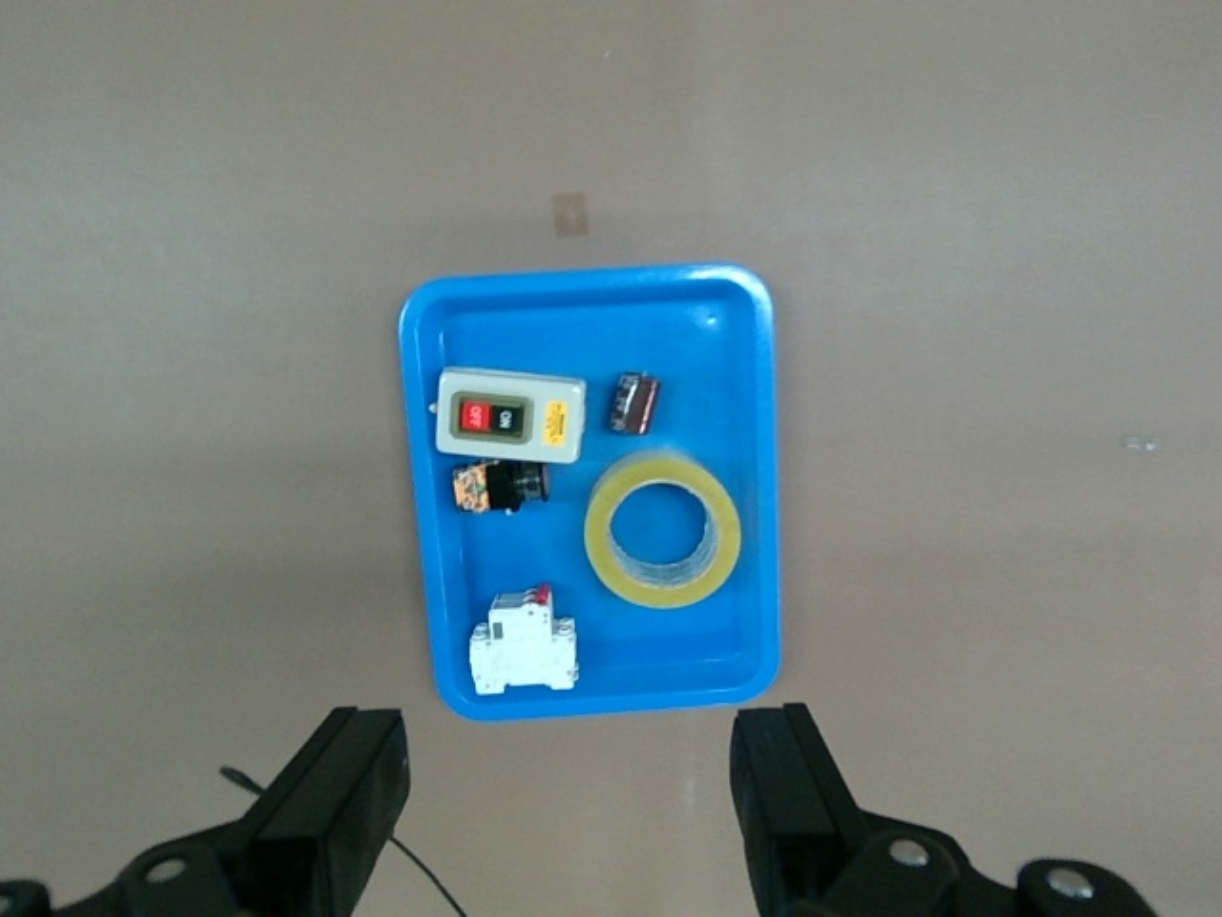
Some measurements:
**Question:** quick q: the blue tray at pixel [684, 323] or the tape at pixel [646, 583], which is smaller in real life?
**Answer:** The tape

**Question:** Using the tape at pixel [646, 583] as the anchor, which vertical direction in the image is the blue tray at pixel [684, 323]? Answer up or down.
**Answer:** Up

